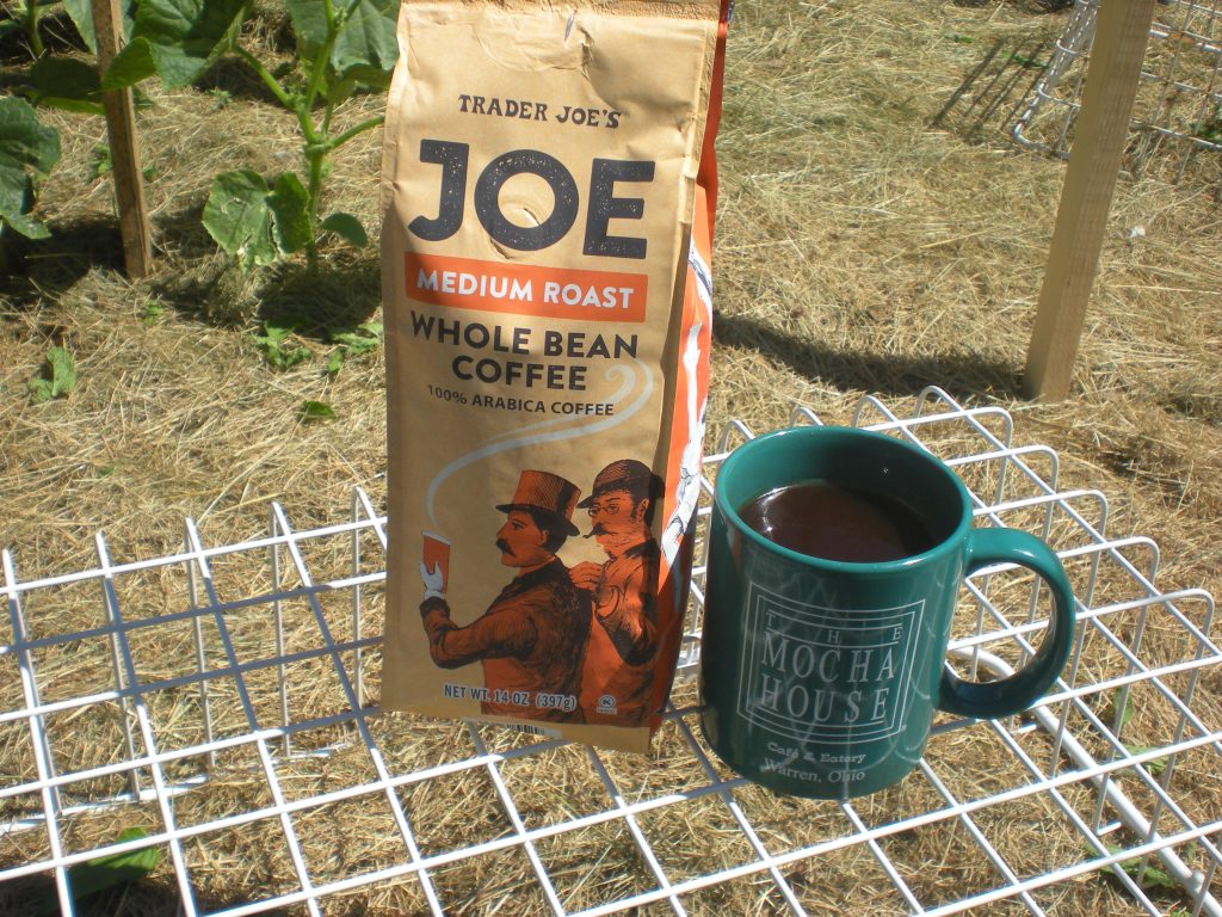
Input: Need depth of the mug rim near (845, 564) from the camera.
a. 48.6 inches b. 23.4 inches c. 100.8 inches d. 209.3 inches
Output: b
